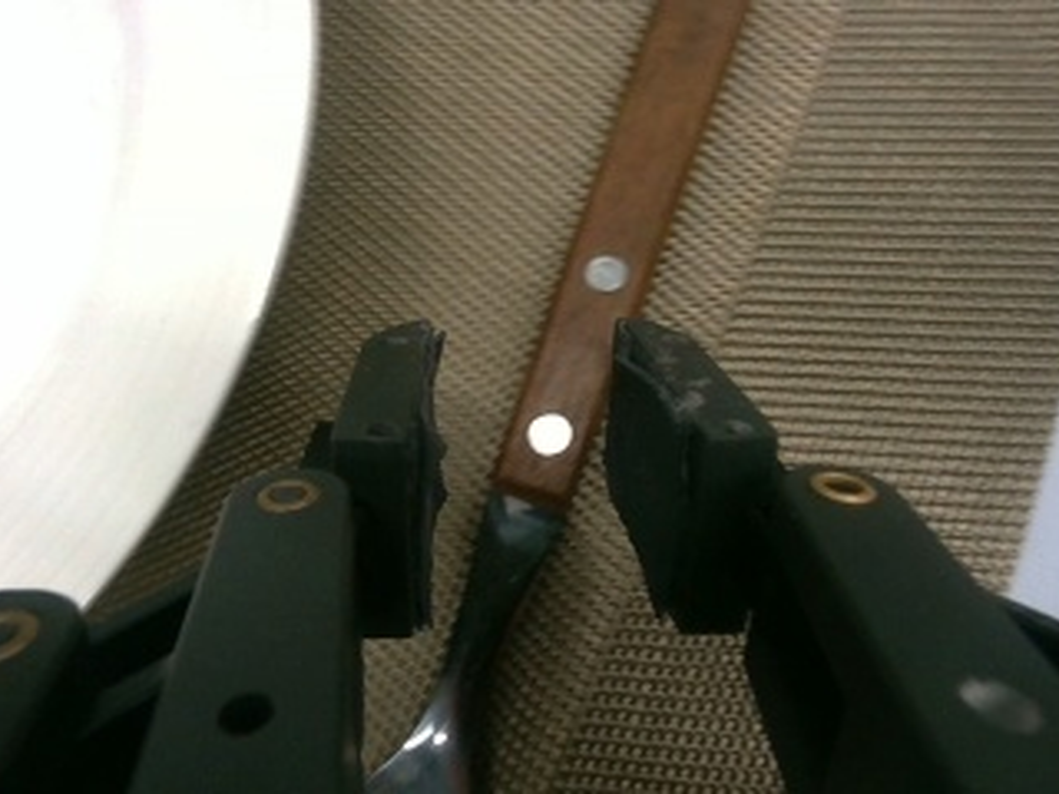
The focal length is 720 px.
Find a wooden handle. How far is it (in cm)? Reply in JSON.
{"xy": [656, 147], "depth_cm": 11.8}
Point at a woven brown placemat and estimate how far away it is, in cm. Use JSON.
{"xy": [885, 256], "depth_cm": 12.1}
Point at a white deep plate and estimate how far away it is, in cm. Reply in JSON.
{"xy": [38, 150], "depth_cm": 13.1}
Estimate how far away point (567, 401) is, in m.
0.113
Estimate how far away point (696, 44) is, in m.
0.121
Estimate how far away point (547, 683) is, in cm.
11.5
